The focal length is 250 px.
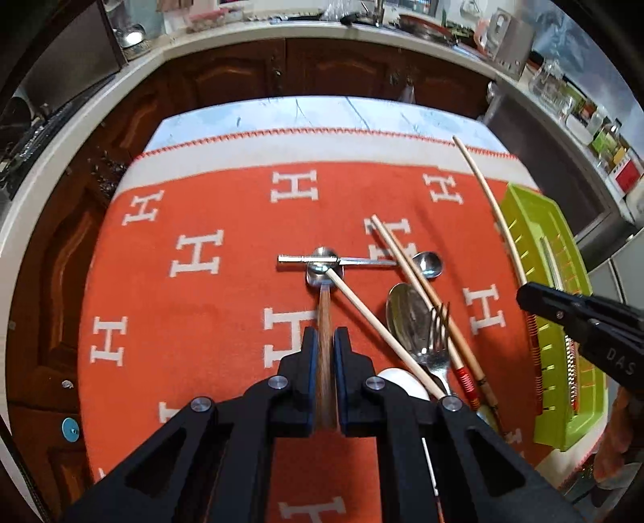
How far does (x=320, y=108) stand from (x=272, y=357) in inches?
14.51

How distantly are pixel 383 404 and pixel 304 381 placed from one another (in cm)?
2.8

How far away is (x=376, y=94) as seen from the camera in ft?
2.083

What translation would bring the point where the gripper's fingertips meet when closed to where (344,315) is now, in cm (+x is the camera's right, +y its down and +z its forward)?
(1.8, -0.3, 5.5)

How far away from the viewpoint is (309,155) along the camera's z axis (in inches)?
10.41

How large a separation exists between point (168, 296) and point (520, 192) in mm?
402

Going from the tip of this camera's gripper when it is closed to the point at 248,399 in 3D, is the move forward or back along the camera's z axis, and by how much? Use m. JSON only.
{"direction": "back", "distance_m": 0.062}

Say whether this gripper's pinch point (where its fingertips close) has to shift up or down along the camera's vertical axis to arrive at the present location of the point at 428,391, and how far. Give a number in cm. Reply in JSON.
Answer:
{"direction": "down", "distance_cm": 5.1}

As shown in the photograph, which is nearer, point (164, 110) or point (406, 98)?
point (164, 110)

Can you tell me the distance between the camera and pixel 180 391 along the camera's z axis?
0.488 feet

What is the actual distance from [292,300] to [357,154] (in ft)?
0.642

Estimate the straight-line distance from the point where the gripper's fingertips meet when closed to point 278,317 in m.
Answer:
0.060

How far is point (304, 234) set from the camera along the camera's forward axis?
215mm

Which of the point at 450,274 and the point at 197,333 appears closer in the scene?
the point at 197,333

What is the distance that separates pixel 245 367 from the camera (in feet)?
0.536

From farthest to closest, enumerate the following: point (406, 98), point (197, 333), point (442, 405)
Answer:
point (406, 98), point (197, 333), point (442, 405)

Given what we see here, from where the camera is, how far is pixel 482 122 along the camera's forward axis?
2.189ft

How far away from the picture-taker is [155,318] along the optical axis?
0.171 meters

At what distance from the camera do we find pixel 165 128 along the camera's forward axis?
11.98 inches

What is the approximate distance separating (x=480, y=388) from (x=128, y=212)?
1.305 feet

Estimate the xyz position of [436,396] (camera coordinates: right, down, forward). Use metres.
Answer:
(0.085, 0.091, 0.151)

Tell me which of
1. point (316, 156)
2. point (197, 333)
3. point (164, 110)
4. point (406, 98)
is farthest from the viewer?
point (406, 98)

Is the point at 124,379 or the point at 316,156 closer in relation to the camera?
the point at 124,379

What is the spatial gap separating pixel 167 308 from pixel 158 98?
26.01 inches

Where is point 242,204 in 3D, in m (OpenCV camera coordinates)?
(-0.076, -0.067, 0.227)

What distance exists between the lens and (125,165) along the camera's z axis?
0.359m

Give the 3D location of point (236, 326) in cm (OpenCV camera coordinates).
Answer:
(-6.4, 4.0, 17.6)
